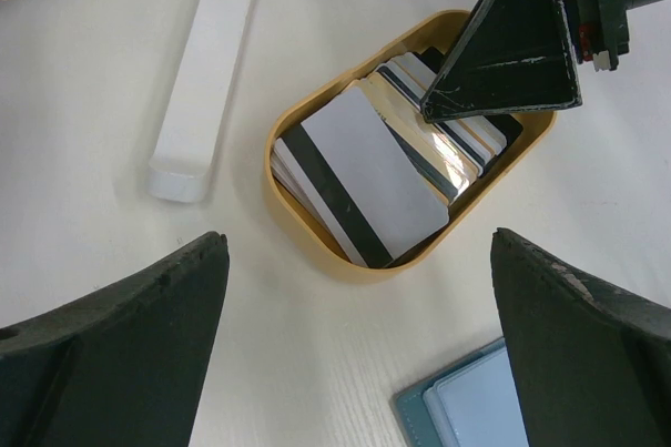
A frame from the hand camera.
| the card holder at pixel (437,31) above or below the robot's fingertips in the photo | above |
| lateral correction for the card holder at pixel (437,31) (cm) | right: 5.0 |
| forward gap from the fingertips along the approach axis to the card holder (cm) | 18.7 |
